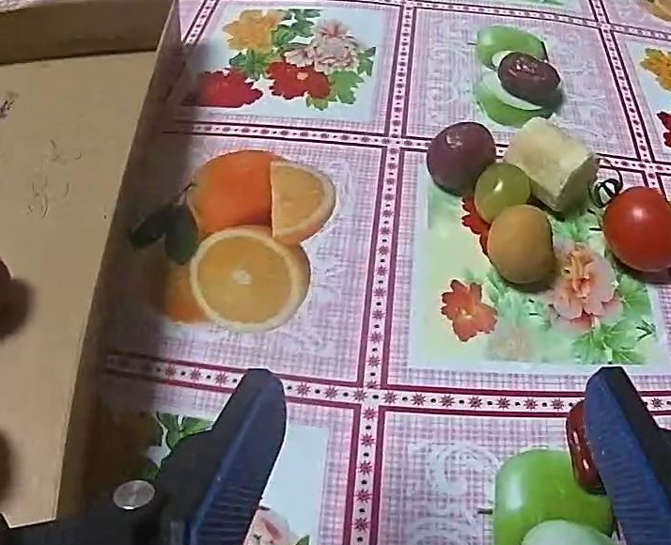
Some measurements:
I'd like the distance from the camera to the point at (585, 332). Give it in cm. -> 19.9
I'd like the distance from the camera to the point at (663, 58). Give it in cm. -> 29.3
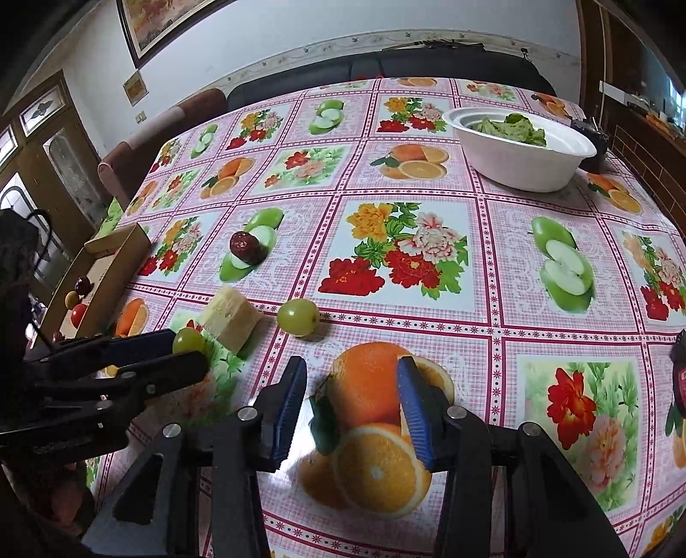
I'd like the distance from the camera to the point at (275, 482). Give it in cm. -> 10.4
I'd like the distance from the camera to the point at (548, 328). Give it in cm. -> 12.0
